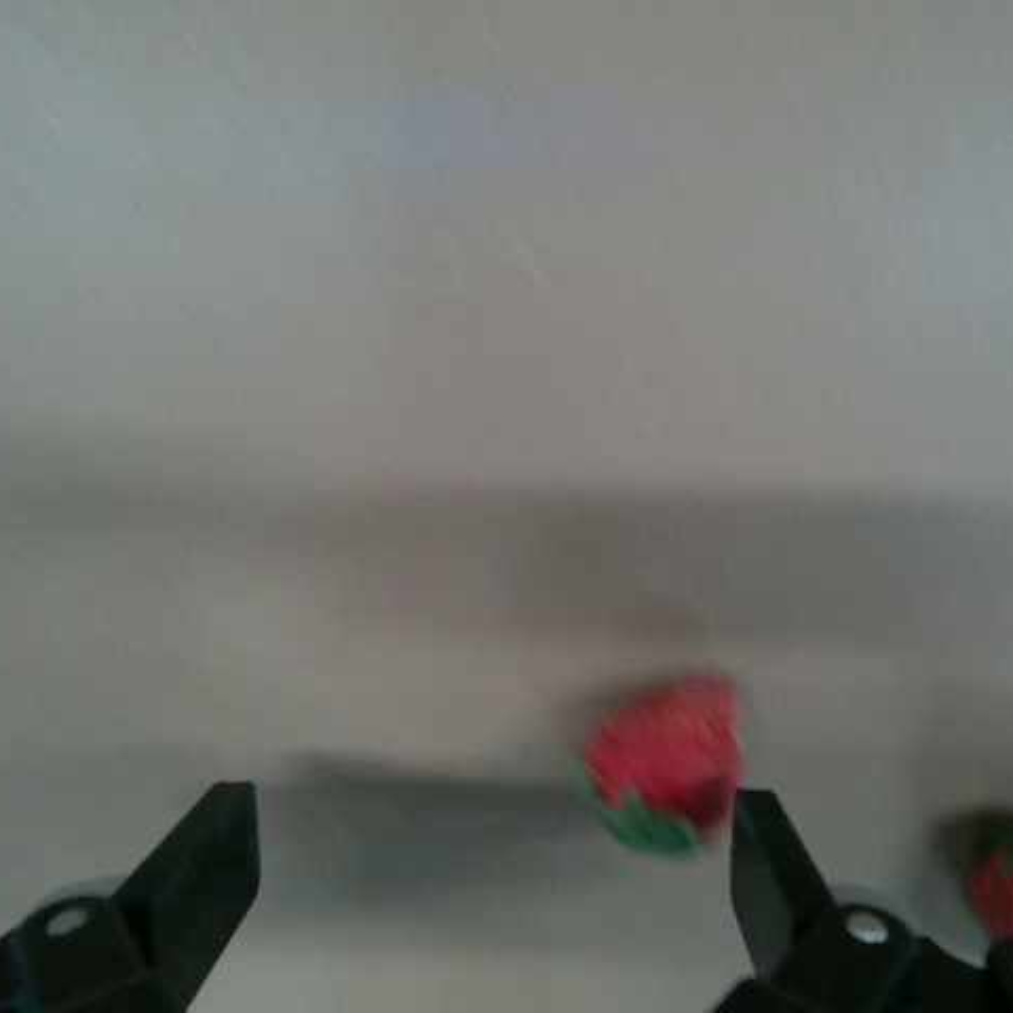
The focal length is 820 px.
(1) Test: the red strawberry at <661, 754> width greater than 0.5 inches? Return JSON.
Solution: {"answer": true}
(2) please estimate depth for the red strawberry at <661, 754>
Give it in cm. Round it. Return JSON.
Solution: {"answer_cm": 15}
